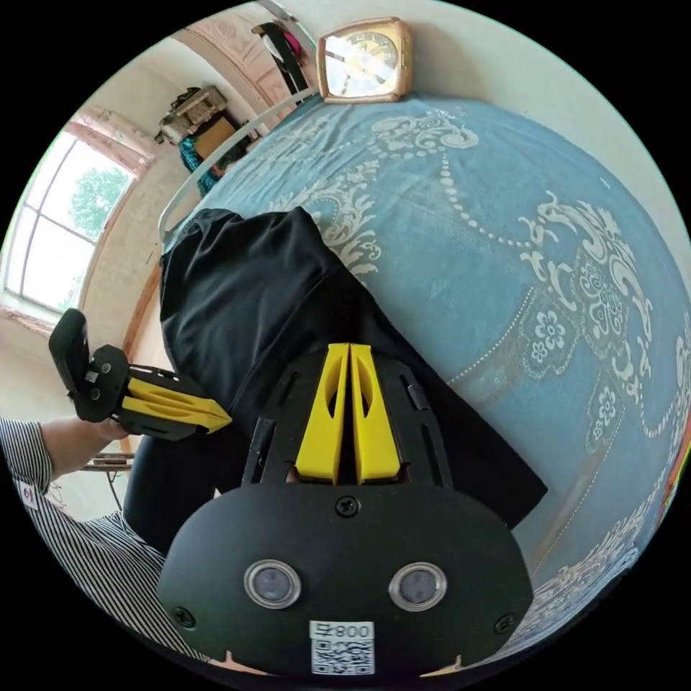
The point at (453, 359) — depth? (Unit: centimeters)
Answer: The camera is 21 cm from the point at (453, 359).
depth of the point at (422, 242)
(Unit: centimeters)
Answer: About 24 cm.
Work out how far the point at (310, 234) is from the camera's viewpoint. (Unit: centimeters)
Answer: Approximately 27 cm.
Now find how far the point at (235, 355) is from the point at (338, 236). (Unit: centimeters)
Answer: Estimated: 26 cm.
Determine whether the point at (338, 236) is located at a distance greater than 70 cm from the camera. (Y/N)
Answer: N.
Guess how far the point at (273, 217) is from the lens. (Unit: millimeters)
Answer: About 300 mm from the camera.
